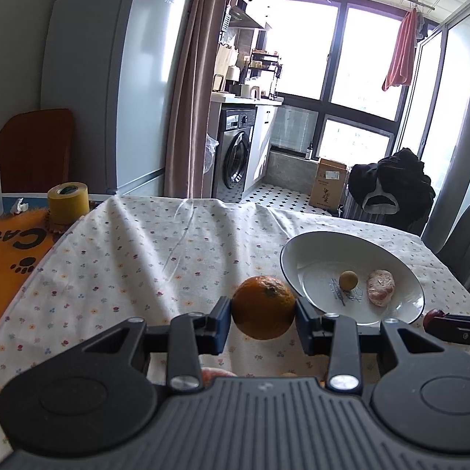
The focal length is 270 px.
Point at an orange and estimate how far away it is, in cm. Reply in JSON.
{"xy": [262, 303], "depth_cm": 13.1}
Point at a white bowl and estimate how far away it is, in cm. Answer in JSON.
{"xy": [313, 260], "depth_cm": 39.3}
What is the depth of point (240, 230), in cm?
43.9
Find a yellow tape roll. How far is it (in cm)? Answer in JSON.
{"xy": [69, 198], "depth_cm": 36.5}
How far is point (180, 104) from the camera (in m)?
1.051
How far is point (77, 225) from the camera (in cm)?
35.0
